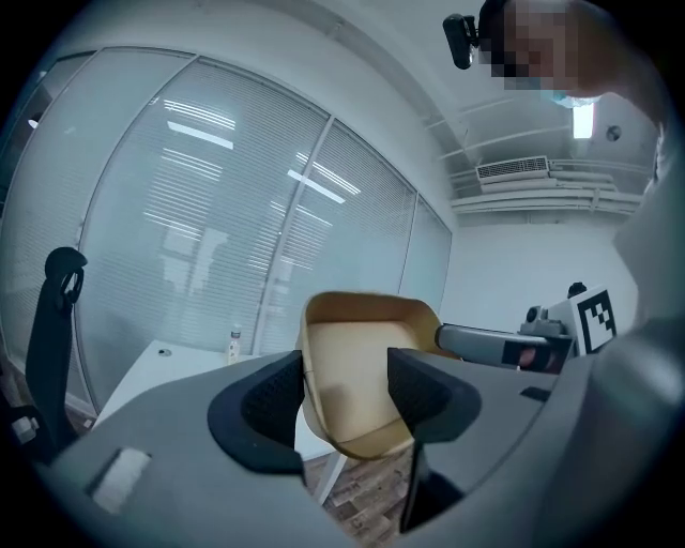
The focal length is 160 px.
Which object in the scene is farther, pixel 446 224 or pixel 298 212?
pixel 446 224

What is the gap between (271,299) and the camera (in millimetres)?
807

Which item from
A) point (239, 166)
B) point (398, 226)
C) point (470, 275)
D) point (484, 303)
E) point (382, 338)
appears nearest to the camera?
point (382, 338)

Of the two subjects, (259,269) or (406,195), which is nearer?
(259,269)

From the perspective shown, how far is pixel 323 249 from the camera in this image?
95.5 cm

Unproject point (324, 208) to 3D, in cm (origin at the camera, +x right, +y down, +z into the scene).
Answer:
(-11.2, -39.5, 93.3)

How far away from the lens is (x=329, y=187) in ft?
3.069

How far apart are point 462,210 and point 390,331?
250.0cm

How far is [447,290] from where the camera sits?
1.938m

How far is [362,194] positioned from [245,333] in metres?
1.145

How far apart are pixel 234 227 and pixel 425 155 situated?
2.034m

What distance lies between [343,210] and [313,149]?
0.429 meters

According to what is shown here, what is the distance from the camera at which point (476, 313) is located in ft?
5.367

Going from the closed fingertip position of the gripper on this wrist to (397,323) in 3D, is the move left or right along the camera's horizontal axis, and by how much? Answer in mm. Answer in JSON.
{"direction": "right", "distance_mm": 45}

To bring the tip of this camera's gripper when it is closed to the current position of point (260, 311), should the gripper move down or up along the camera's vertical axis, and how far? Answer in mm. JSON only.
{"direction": "down", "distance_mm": 142}

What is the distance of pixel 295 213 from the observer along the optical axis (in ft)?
2.742

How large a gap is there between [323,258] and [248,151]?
0.730 m

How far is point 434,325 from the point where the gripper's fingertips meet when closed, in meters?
0.082

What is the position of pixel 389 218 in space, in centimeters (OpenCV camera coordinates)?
(36.9, -44.2, 124.5)

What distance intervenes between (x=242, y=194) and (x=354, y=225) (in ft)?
2.289

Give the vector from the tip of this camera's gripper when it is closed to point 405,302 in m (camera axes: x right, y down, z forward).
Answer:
(0.049, -0.027, 0.032)

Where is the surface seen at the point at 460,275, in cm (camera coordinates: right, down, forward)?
(156.4, 3.1, 188.0)

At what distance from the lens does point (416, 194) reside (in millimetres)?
1432

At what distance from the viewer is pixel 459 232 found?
79.35 inches

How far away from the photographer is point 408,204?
4.521 ft

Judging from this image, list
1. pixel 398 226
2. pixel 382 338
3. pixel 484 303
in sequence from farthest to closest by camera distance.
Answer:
1. pixel 484 303
2. pixel 398 226
3. pixel 382 338

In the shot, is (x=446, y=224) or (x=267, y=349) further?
(x=446, y=224)
